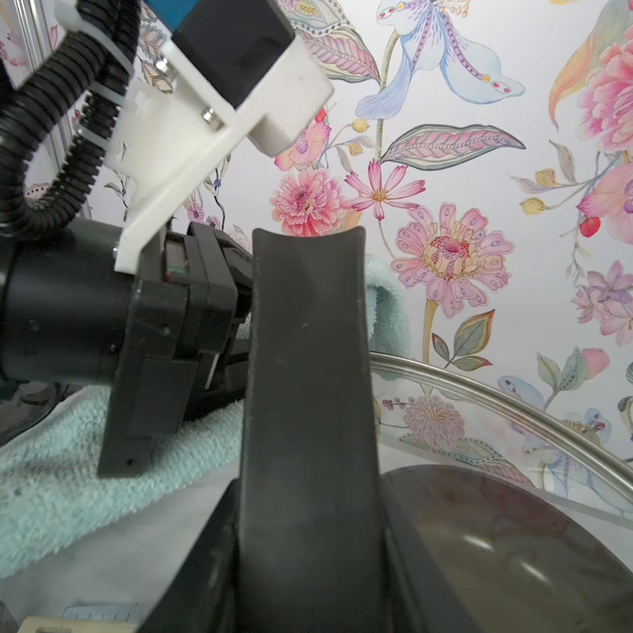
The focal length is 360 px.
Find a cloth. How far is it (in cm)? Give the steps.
Position in the image: (32, 501)
Endpoints: (15, 439), (69, 544)
Size in the image = √((69 - 15)² + (544 - 439)²) = 118 px
Actual size ≈ 4.1 cm
Distance from the camera = focal length × actual size / size in the image = 360 × 4.1 / 118 = 12.5 cm
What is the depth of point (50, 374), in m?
0.119
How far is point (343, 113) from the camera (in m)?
0.485
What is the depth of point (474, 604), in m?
0.249
